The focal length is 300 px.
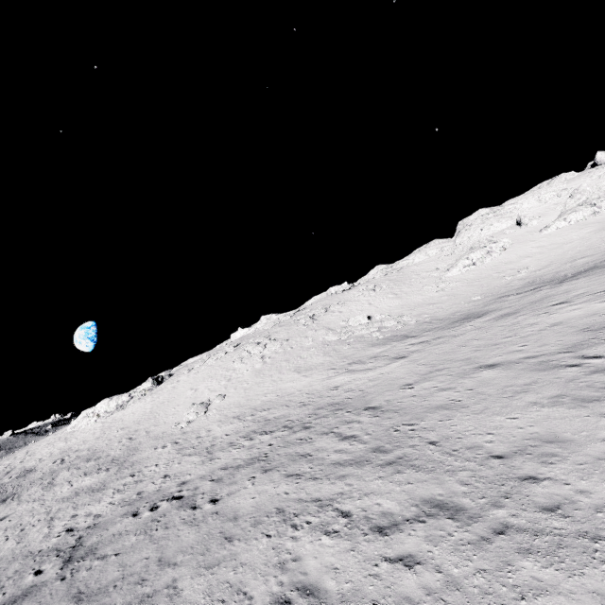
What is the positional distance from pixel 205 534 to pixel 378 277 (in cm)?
5555

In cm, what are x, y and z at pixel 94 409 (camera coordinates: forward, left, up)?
(4278, 2948, -1517)

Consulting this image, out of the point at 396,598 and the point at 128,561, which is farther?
the point at 128,561

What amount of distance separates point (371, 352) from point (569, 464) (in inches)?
821

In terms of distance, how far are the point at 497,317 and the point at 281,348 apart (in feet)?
77.5

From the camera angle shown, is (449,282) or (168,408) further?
(449,282)

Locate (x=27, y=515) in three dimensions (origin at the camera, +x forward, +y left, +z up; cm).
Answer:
(2059, 1870, -1451)

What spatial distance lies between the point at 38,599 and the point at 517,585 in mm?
15180

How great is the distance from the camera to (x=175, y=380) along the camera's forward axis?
45531mm

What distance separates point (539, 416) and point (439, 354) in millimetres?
10392

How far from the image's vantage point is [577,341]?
14961mm

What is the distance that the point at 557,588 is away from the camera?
221 inches

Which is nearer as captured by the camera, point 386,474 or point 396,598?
point 396,598

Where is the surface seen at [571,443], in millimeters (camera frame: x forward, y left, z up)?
(8969, -7974, -4190)

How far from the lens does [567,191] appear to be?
5484cm

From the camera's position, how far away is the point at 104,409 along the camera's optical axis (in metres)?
42.7

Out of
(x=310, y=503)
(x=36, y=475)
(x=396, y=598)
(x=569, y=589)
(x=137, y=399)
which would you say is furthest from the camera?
(x=137, y=399)

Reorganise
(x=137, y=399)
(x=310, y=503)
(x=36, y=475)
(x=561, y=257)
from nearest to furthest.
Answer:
(x=310, y=503), (x=36, y=475), (x=561, y=257), (x=137, y=399)

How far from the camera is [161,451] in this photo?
24.3 m

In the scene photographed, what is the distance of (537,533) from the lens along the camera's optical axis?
673 centimetres

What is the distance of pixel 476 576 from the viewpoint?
6270 mm

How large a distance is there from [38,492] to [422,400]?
3065 centimetres

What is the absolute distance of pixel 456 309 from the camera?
110ft
